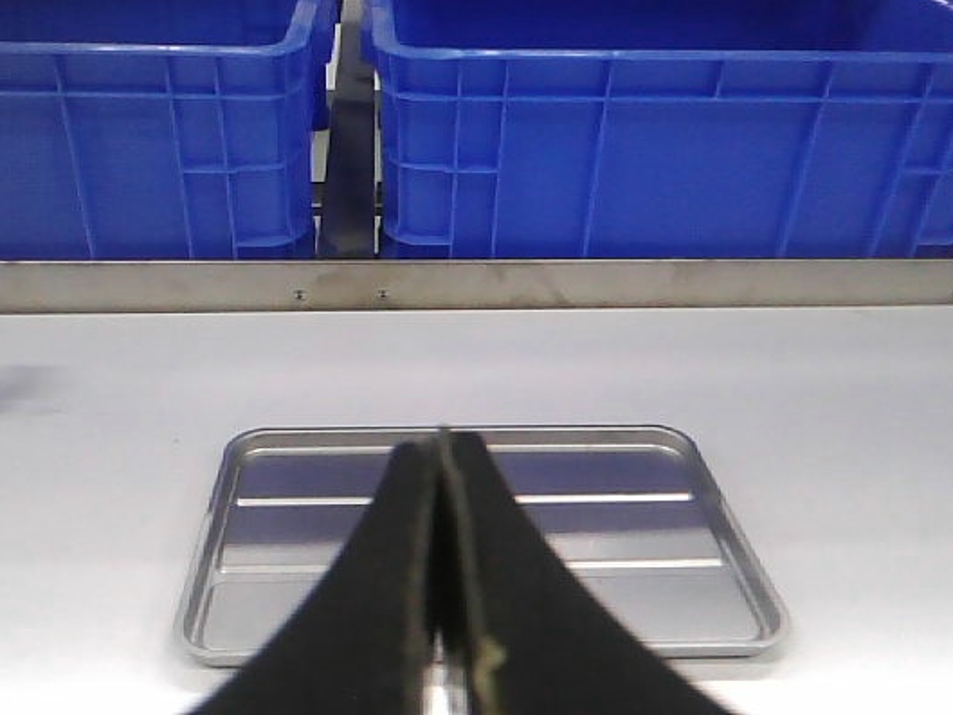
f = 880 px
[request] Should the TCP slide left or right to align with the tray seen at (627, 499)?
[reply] right
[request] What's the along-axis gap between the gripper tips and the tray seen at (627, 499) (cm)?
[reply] 24.9
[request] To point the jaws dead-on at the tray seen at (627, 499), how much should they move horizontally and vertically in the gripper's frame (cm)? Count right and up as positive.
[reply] [9.3, -17.8]
